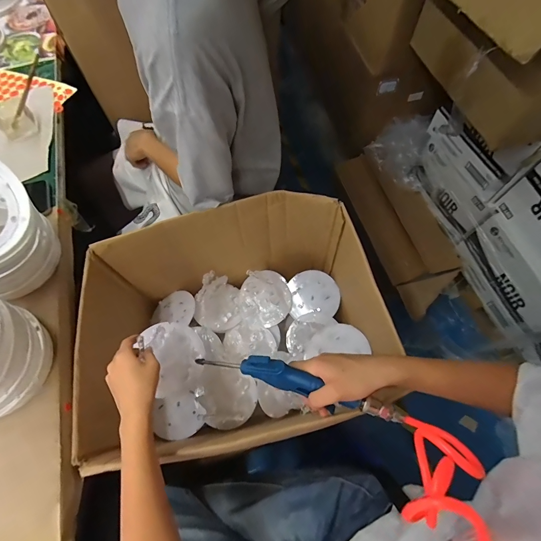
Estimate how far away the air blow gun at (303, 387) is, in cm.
38.3
